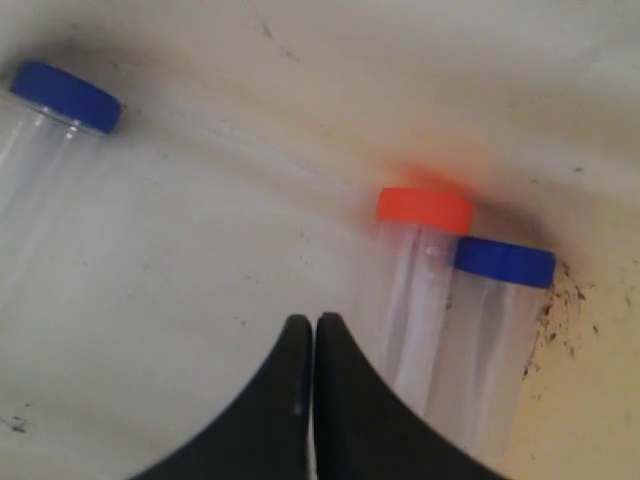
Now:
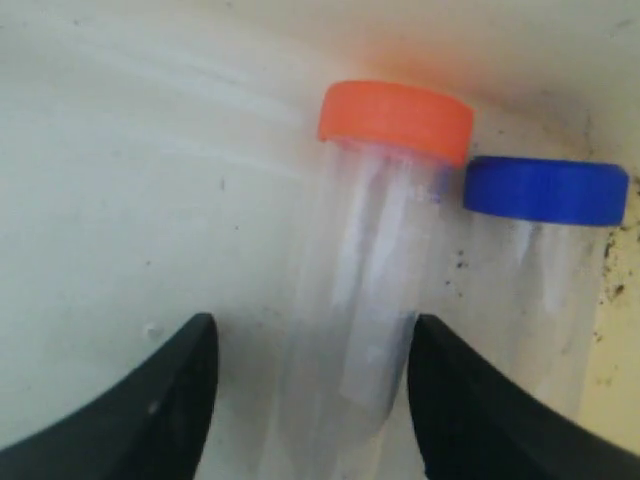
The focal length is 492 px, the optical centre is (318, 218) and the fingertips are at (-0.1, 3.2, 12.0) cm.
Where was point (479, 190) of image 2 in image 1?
[465, 258]
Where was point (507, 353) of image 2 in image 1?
[475, 366]
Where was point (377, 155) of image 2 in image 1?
[414, 230]
